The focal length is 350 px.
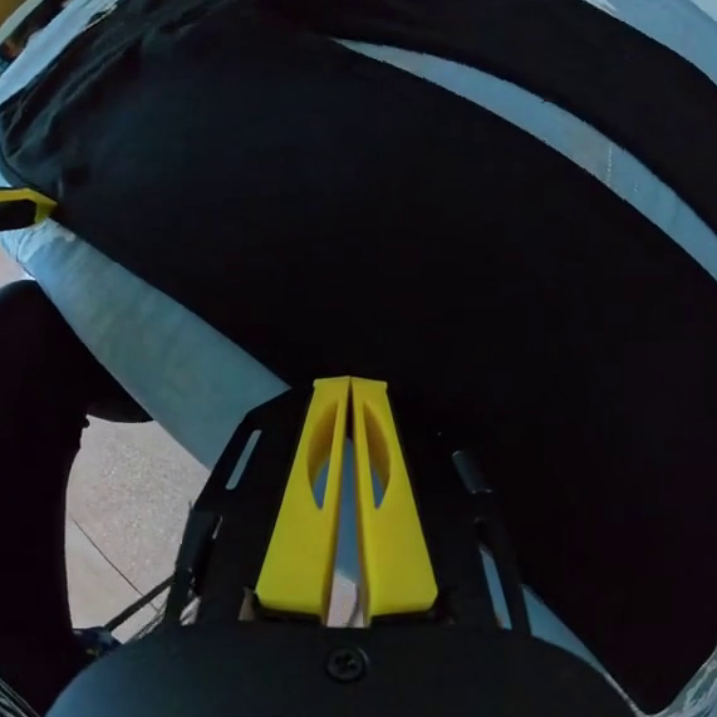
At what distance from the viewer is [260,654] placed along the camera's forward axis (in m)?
0.040

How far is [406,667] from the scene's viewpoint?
40mm

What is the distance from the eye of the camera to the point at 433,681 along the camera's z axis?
0.038 m

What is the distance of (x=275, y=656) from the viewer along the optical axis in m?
0.040

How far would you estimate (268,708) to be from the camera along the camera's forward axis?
0.108 ft

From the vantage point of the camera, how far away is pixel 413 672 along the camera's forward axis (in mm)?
39

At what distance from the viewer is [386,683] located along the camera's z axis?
0.122 feet
